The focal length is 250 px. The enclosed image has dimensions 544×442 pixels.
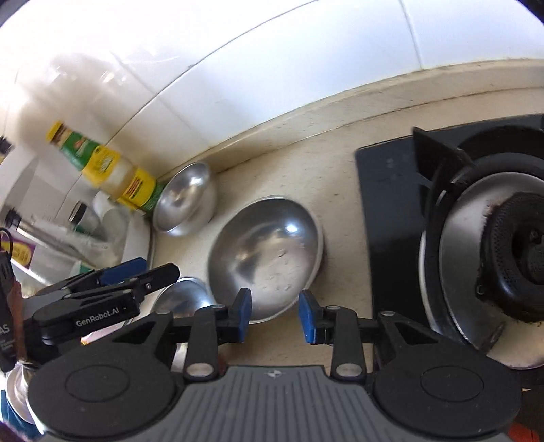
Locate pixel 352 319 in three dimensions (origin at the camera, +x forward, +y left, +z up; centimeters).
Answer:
(8.5, -2.8, -3.1)

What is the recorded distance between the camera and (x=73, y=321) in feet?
0.385

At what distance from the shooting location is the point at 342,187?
0.267 metres

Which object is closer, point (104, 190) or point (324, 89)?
point (324, 89)

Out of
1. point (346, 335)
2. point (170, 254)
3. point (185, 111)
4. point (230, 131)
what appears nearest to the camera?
point (346, 335)

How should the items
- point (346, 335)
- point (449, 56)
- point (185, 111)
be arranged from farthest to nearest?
1. point (185, 111)
2. point (449, 56)
3. point (346, 335)

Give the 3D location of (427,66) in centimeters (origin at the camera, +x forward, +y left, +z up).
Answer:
(21.7, -18.6, 20.7)

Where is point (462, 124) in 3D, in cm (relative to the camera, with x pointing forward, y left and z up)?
(20.9, -21.3, 12.4)

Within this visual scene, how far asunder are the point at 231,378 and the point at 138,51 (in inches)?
13.67

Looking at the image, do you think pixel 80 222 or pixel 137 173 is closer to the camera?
pixel 137 173

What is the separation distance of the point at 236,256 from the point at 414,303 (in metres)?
0.158

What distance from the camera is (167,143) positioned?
36.1 centimetres

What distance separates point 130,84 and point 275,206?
0.271 metres

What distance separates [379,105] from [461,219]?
182mm

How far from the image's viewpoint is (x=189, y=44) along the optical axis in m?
0.220

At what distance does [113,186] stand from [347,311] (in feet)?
1.248

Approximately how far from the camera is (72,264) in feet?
0.906

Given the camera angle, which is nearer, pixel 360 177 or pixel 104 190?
pixel 360 177

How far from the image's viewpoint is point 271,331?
0.232 meters

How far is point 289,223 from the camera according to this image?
21.9cm

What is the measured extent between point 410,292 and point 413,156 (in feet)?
0.467

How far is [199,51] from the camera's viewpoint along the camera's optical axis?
0.230 m

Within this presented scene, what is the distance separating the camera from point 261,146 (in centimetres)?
35.1
